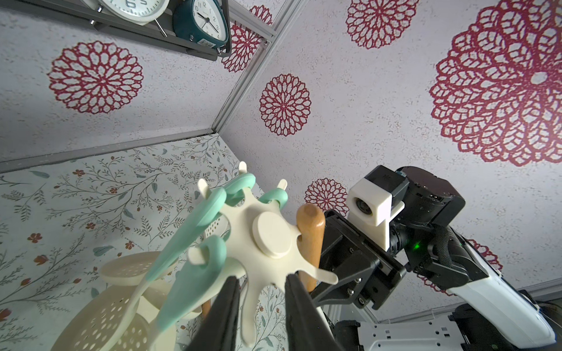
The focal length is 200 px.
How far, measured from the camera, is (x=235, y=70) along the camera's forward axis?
689mm

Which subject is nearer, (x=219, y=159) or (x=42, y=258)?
(x=42, y=258)

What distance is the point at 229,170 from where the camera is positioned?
2.441 feet

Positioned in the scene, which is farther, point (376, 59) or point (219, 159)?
point (219, 159)

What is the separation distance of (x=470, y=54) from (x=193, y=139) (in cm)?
81.8

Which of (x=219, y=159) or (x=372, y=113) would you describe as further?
(x=219, y=159)

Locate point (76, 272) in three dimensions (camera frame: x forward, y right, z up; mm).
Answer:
(347, -336, -164)

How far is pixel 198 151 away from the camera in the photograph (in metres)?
0.707

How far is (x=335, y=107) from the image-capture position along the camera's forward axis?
0.651 m

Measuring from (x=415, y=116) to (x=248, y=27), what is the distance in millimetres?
522

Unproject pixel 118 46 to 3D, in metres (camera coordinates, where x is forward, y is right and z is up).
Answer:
(0.380, -0.288, 0.231)

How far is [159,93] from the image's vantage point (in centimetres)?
52.7

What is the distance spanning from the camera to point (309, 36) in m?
0.627

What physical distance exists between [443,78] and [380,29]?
0.205 meters

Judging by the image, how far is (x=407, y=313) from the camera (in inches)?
28.37

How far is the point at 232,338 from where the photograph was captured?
80 mm

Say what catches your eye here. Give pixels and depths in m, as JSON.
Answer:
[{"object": "star crown", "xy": [271, 234], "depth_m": 0.112}]

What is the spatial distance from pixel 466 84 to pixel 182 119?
2.671 ft
